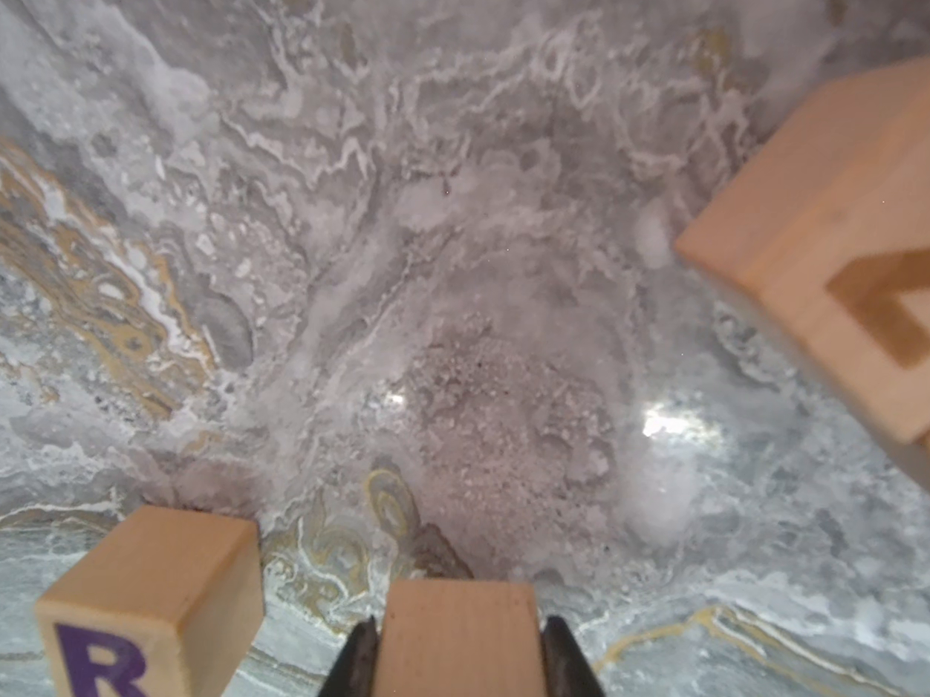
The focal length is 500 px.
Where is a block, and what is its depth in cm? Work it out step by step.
Position in the image: (151, 616)
Edge pixels: (42, 595), (252, 639)
Apparent size = √((252 - 42)² + (639 - 595)²) = 215 px
Physical size ≈ 4.2 cm
Depth = focal length · physical size / apparent size = 500 · 4.2 / 215 = 9.8 cm
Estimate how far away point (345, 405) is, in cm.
10.3
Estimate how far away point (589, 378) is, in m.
0.094
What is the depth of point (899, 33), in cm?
7.0
